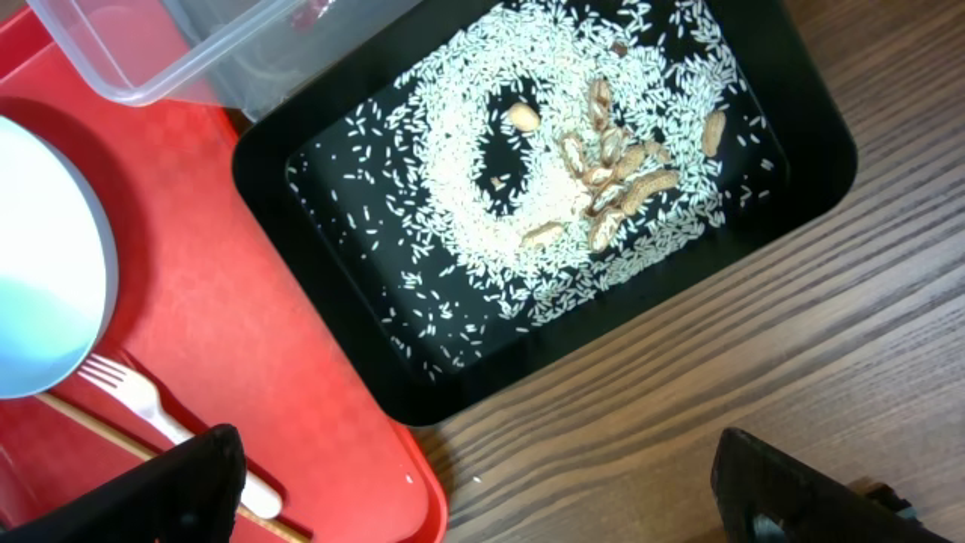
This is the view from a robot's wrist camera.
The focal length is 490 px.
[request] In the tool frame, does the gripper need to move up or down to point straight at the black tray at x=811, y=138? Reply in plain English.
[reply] To aim directly at the black tray at x=811, y=138, the end effector must shift, in its own frame, up.
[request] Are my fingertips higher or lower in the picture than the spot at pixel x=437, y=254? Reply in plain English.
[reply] In the picture, the fingertips appear lower than the spot at pixel x=437, y=254.
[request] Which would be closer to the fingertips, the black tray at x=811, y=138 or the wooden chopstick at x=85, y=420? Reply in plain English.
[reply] The black tray sits closer.
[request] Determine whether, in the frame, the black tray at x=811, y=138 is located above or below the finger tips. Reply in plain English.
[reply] The black tray at x=811, y=138 appears above the finger tips in the frame.
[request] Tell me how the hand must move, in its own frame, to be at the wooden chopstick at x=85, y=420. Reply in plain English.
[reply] The gripper should go 10.8 inches to the left, 6.4 inches down and 7.4 inches forward.
